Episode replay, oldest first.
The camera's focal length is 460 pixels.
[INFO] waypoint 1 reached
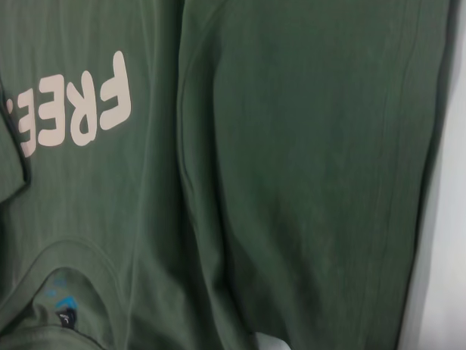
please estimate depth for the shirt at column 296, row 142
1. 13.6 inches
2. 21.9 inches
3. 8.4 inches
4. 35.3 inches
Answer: 3.
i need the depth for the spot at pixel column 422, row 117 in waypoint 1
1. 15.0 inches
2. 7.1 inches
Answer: 2.
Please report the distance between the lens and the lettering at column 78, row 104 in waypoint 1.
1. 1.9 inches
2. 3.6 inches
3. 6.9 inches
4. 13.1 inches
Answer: 4.
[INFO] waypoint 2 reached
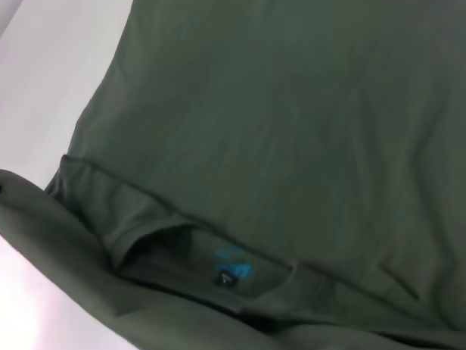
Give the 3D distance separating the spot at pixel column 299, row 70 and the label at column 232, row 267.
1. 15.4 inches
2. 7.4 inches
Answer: 2.
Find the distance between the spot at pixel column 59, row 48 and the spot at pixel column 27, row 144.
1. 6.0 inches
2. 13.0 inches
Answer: 1.
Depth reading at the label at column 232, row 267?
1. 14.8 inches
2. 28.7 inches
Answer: 1.
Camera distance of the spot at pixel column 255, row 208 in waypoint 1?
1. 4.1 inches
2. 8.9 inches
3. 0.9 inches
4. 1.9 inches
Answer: 2.
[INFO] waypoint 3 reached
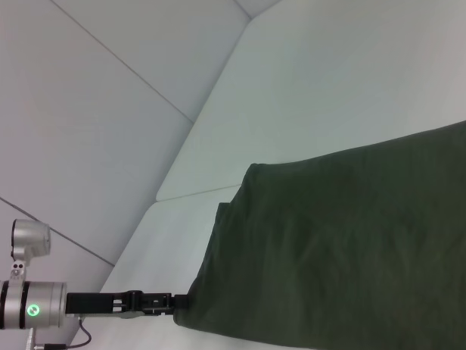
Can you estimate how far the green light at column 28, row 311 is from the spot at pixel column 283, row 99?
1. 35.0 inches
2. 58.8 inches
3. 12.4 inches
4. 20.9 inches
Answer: 4.
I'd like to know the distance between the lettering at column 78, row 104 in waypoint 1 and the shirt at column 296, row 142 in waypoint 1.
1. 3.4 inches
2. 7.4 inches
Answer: 2.
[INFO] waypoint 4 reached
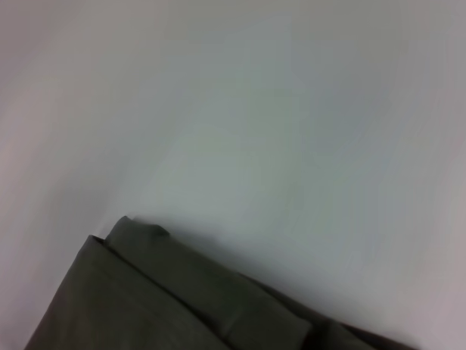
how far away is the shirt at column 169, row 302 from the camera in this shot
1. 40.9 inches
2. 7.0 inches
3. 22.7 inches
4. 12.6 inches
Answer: 4.
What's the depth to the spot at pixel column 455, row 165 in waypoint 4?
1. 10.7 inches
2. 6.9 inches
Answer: 1.
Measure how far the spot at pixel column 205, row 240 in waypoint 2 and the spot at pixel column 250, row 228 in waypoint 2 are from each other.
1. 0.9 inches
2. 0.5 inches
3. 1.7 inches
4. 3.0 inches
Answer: 3.
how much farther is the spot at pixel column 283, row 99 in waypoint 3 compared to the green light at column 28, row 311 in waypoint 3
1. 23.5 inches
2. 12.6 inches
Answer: 2.
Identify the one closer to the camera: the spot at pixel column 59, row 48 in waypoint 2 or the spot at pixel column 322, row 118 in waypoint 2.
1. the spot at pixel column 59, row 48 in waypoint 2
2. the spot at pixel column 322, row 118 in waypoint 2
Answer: 2.
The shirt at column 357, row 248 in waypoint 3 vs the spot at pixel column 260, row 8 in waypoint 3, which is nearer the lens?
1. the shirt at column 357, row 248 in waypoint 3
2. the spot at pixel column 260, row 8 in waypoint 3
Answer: 1.
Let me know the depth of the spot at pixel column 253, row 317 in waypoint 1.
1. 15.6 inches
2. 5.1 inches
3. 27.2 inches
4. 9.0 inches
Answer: 4.
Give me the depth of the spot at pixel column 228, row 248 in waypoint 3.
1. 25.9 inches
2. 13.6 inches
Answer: 1.
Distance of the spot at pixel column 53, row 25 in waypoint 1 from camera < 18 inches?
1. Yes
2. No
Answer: 1.
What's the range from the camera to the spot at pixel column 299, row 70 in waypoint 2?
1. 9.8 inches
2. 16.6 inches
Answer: 2.
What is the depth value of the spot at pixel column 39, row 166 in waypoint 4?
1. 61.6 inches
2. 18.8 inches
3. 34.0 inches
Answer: 2.
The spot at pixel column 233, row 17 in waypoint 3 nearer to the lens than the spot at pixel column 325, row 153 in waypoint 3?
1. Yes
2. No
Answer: 2.
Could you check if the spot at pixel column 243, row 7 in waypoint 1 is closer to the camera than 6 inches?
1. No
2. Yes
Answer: 1.
